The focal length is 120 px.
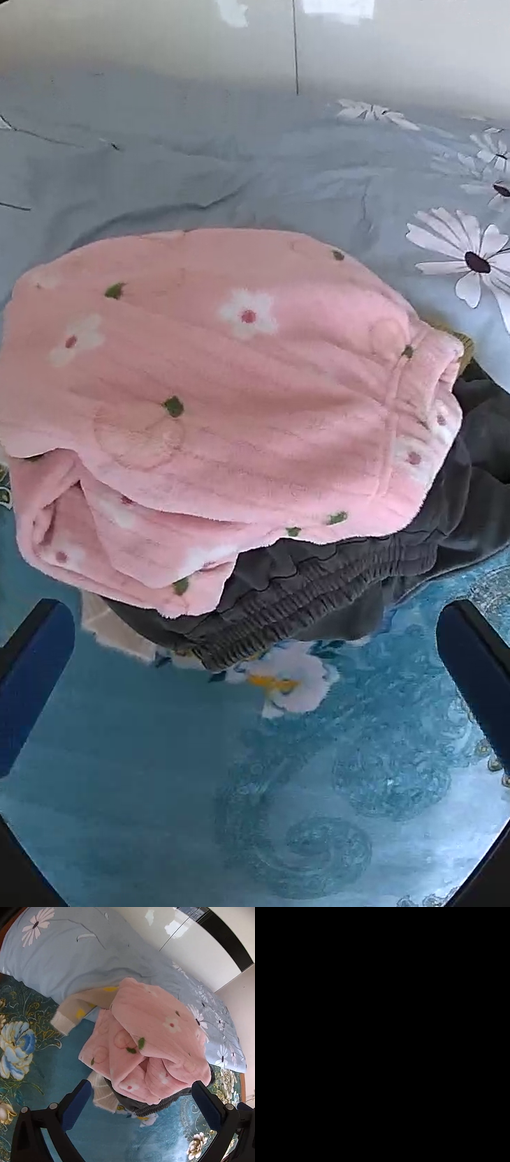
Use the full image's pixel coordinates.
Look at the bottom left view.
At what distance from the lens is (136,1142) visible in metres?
0.233

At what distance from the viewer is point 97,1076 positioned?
11.01 inches

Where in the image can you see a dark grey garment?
[154, 1107]

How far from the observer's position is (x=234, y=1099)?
1.721ft

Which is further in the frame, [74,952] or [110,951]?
[110,951]

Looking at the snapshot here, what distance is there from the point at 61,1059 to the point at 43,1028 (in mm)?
112

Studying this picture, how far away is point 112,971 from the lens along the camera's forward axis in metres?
0.449

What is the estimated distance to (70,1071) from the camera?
267 millimetres

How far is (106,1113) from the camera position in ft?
0.818

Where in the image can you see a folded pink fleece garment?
(154,1040)

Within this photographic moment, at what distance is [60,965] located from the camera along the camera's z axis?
0.330m

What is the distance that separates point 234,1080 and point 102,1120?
0.998m

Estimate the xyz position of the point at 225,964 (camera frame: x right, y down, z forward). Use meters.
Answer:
(1.110, -0.870, 0.878)

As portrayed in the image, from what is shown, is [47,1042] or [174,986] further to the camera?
[174,986]

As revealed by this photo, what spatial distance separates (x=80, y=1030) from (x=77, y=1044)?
0.143ft

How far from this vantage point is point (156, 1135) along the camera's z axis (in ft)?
0.860

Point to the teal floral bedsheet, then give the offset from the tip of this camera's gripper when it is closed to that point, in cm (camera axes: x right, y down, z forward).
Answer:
(103,1132), offset (-8.2, 19.8, 9.6)

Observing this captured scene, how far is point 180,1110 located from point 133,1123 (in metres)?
0.195

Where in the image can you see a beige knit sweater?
[75,1010]

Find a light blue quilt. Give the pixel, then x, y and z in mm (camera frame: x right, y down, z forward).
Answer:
(69, 956), at (-225, -297, 345)

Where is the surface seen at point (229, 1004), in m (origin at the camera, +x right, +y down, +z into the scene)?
(1.320, -0.436, 1.119)

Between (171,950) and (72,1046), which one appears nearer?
(72,1046)
